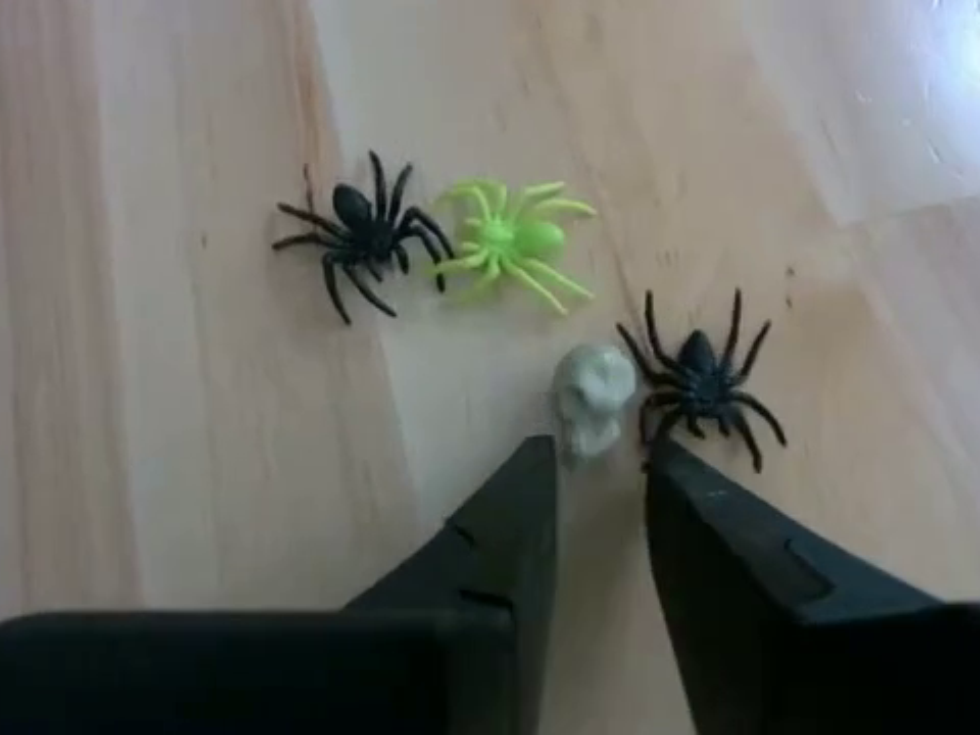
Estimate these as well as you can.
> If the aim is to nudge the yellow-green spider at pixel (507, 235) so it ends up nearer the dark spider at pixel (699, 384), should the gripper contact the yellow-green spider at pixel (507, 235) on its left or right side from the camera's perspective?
left
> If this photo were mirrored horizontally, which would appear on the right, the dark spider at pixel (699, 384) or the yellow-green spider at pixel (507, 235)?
the yellow-green spider
